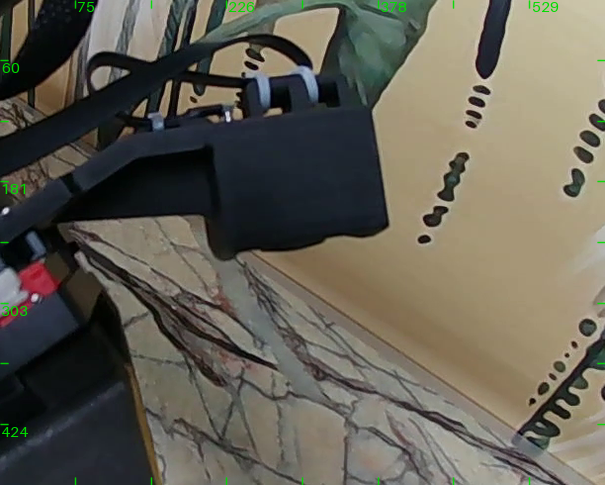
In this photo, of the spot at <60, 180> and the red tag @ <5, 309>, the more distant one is the spot at <60, 180>.
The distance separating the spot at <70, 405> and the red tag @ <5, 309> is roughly 35 millimeters.
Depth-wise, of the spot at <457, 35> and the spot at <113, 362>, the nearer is the spot at <113, 362>.
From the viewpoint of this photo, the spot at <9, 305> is 115 millimeters away.
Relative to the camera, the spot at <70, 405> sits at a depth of 140 millimeters.
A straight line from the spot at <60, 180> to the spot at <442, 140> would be 377 millimeters long.
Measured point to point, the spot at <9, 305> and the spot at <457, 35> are 395 millimeters apart.
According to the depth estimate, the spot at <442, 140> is 474 millimeters from the camera.
